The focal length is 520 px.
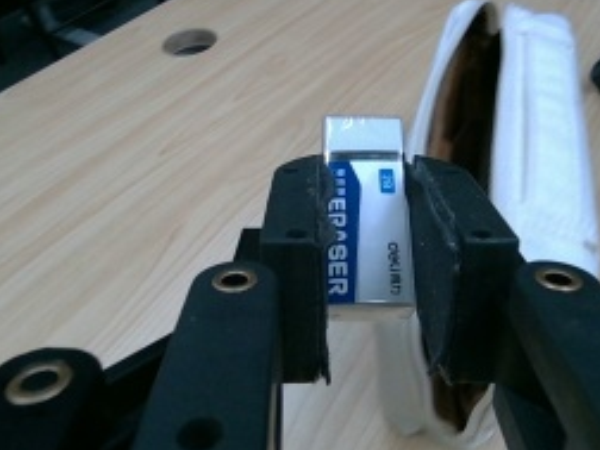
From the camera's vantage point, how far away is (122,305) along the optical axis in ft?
0.911

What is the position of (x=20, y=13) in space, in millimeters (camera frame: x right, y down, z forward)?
(-958, -729, 1801)

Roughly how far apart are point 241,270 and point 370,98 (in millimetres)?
323

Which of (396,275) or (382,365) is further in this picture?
(382,365)

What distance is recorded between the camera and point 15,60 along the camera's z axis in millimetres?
1713

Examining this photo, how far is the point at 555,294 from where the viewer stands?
7.0 centimetres

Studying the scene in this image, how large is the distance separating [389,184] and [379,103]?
0.272 m

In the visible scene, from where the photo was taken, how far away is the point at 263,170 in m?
0.339

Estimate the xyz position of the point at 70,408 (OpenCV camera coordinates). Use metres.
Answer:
(-0.025, 0.020, 0.058)

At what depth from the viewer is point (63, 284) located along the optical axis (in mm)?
292

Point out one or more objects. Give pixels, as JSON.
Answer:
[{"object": "eraser", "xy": [365, 225]}]

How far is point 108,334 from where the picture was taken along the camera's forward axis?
0.267m

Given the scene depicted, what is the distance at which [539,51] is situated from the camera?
0.718 ft

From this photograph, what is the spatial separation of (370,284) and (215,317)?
44mm

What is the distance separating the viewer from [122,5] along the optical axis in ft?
6.031

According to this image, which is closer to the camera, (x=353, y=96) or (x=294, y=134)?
(x=294, y=134)

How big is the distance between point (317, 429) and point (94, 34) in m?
1.795

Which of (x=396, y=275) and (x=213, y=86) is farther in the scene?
(x=213, y=86)
